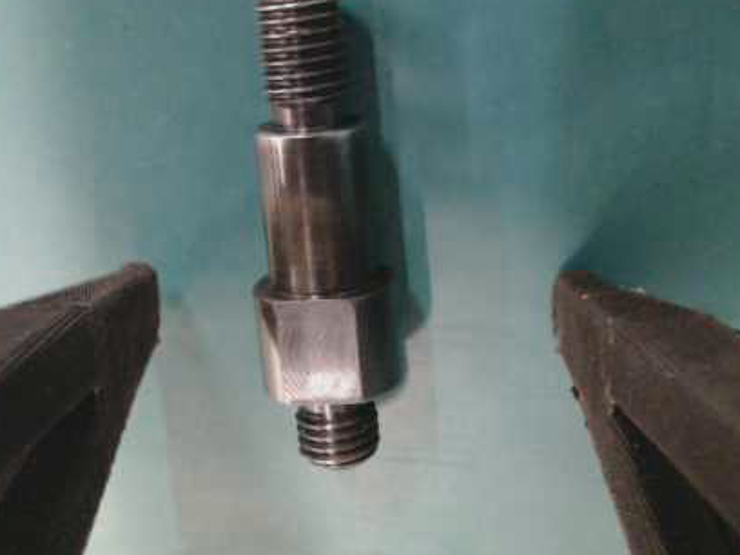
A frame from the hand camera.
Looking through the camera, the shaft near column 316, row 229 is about 16 cm away.
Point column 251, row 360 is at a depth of 18 cm.
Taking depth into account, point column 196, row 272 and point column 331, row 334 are 3 cm apart.
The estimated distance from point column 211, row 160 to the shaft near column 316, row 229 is 2 cm.
